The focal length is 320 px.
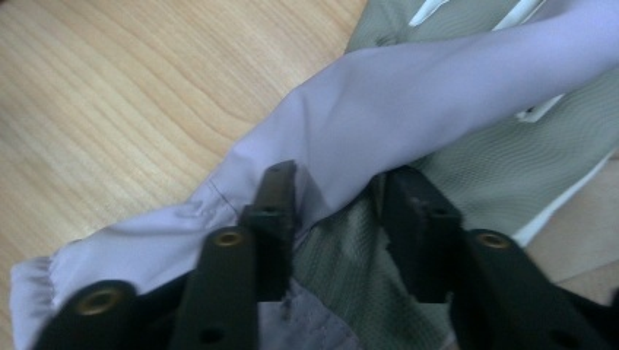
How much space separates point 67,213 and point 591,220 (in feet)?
0.689

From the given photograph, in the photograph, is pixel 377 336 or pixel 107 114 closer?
pixel 377 336

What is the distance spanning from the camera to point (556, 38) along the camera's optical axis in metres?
0.084

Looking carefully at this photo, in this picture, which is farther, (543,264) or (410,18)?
(410,18)

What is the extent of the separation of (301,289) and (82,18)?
0.546 ft

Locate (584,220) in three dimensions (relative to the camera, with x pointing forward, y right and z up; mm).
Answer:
(122, 107, -18)

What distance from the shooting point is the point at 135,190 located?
5.27 inches

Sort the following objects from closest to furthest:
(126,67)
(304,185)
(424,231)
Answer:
(424,231)
(304,185)
(126,67)

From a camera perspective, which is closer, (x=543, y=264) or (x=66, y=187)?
(x=543, y=264)

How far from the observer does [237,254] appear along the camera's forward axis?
6.3 centimetres

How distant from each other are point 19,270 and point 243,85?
0.106 meters

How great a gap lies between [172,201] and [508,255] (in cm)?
11.9

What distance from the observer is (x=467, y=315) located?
0.064 m

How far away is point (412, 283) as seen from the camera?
0.249ft

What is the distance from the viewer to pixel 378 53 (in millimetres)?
90

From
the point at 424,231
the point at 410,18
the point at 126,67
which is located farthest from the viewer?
the point at 126,67

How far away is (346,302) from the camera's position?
0.099 metres

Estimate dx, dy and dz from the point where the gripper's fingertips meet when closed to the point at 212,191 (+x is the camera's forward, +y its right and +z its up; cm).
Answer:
(0.0, -4.3, 0.0)

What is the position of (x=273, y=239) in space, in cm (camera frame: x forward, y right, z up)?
(7.2, -0.8, -1.5)

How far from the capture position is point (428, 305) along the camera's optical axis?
9.7 centimetres

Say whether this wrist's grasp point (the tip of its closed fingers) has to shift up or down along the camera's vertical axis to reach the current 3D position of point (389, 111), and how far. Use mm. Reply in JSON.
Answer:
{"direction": "up", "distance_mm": 23}

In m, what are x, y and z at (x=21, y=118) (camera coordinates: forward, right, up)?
(0.141, -0.129, 0.025)

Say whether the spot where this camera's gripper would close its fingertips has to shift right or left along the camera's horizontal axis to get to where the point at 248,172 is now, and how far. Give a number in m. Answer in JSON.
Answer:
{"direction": "left", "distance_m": 0.029}

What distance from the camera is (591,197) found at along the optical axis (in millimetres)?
124

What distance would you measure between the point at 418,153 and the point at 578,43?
53 millimetres

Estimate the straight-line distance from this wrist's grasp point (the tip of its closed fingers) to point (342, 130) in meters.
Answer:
0.032

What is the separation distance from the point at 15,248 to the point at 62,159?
3.9 centimetres
